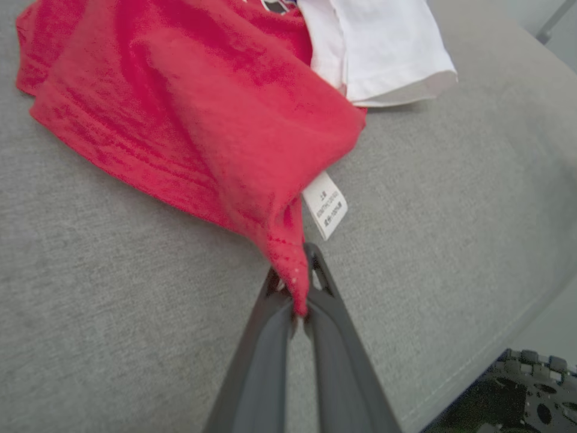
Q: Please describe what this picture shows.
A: A gripper is pinching a piece of red fabric that lies on a grey surface beside a folded white cloth.
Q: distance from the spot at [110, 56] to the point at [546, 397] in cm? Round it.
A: 52 cm or so.
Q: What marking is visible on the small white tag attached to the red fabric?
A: Small dark printed text
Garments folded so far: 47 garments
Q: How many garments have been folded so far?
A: 47 garments
